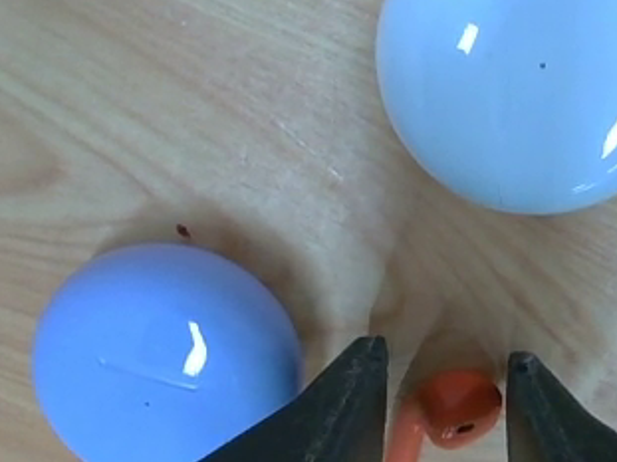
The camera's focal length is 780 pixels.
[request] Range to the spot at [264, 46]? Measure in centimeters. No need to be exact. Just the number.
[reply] 14
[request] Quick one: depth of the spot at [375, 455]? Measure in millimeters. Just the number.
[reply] 134
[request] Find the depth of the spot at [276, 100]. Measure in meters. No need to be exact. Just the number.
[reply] 0.14
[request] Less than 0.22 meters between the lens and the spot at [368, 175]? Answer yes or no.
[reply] yes
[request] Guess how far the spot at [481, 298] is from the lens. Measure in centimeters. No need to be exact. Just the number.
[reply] 14
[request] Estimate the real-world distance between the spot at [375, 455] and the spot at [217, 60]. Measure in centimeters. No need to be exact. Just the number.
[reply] 7
